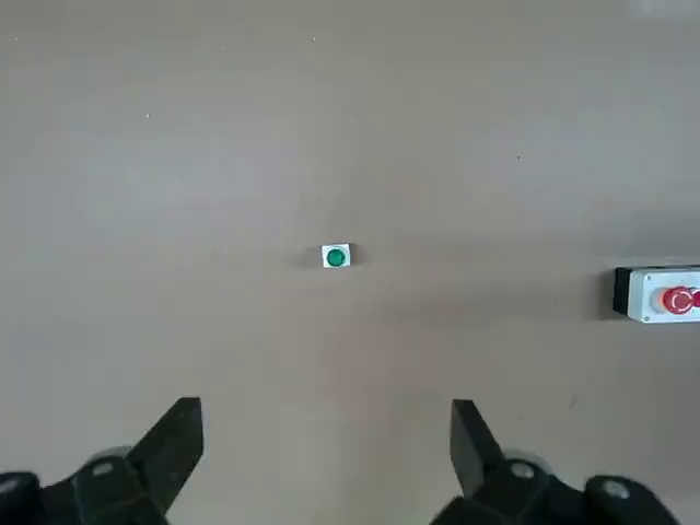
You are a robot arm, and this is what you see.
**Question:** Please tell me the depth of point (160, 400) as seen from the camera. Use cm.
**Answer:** 66.0

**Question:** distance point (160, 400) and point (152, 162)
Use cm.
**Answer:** 36.4

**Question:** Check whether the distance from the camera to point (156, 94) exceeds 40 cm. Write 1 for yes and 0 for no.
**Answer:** 1

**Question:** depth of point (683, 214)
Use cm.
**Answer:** 63.3

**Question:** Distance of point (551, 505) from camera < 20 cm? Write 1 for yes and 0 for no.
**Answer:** 1

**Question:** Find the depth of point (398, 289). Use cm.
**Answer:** 64.1

